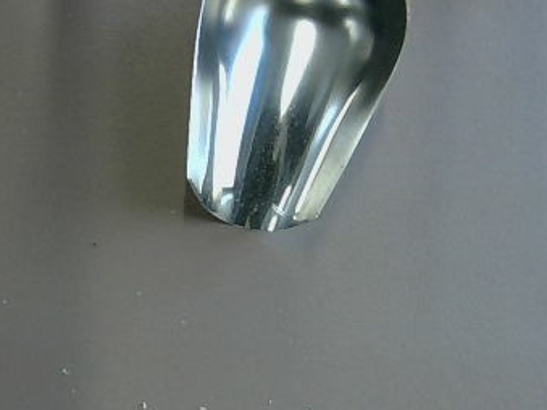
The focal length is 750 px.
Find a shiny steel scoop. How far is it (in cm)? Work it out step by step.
Position in the image: (305, 2)
Edge pixels: (200, 25), (396, 58)
Size in the image = sqrt((396 - 200)^2 + (58 - 25)^2) = 199 px
Real size: about 9.3 cm
Distance from the camera = focal length * real size / size in the image = 750 * 9.3 / 199 = 35.1 cm
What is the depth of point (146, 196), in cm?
37.7
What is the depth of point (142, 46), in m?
0.38
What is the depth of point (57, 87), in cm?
38.1
